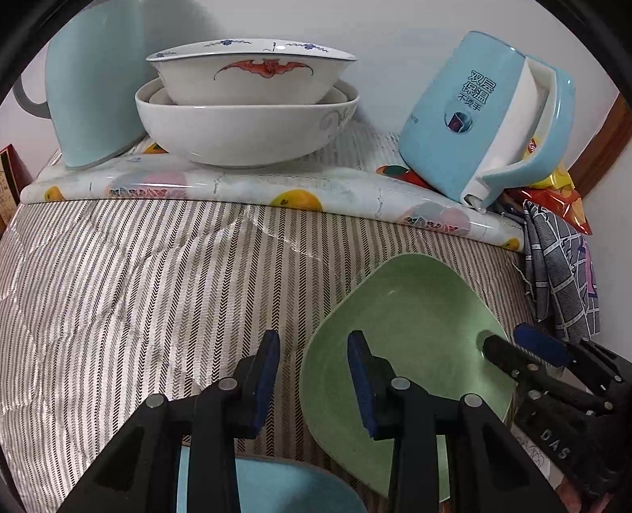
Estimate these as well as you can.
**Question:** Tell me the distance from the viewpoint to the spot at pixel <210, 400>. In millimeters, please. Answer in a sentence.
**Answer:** The camera is 65 mm from the spot at pixel <210, 400>.

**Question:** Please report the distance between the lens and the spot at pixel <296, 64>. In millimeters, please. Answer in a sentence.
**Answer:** The camera is 118 mm from the spot at pixel <296, 64>.

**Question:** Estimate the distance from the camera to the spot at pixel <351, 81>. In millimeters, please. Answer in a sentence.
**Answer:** It's 266 mm away.

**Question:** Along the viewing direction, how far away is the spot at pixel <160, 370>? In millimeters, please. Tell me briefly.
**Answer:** 110 mm or so.

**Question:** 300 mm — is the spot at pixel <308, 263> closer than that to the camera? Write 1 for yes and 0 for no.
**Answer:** 1

